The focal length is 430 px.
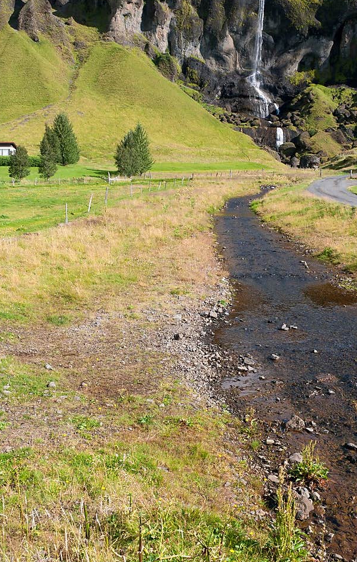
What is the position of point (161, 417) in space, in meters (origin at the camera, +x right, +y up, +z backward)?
(-0.39, -3.06, -9.69)

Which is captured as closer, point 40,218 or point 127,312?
point 127,312

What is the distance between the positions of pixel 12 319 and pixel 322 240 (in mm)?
23736

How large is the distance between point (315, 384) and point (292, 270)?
13986 millimetres

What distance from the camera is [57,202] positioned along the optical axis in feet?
155

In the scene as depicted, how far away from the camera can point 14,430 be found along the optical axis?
8508 millimetres

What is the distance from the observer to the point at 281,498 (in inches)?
264

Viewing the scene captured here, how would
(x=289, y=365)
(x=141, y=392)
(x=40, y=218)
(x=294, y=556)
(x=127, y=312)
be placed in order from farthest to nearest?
(x=40, y=218), (x=127, y=312), (x=289, y=365), (x=141, y=392), (x=294, y=556)

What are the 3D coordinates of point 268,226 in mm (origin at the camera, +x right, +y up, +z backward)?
(8532, 5266, -41063)

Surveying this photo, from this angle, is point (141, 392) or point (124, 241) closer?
point (141, 392)

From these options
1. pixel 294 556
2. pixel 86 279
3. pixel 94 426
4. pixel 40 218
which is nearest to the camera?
pixel 294 556

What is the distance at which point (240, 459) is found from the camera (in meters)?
8.58

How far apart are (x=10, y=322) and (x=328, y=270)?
17.8 metres

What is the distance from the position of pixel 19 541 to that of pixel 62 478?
1.55 metres

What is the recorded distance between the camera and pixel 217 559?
530 centimetres

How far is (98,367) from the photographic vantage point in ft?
40.0

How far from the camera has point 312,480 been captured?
8070mm

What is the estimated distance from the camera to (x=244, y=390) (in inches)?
459

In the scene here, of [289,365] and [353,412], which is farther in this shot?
[289,365]

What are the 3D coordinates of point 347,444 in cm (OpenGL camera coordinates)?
(359, -348, -920)

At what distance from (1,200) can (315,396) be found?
44.5m

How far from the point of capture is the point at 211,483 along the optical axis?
299 inches

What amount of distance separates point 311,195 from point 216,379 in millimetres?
45535
